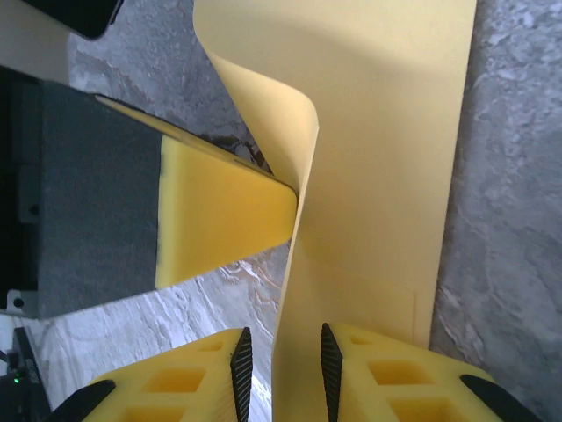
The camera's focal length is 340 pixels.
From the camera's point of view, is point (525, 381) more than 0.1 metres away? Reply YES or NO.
NO
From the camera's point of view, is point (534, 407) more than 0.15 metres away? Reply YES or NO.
NO
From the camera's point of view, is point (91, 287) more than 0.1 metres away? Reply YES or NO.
NO
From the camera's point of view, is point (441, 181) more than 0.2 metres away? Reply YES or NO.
NO
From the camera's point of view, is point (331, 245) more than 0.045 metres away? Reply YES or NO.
YES
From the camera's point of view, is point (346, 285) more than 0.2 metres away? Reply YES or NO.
NO
